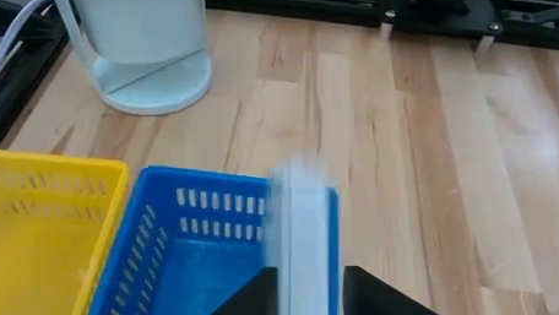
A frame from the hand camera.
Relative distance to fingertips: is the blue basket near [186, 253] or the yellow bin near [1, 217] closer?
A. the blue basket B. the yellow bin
A.
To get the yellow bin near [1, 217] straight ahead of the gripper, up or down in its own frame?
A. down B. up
A.
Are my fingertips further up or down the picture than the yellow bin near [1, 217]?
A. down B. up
A.
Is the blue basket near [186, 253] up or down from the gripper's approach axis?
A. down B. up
A.
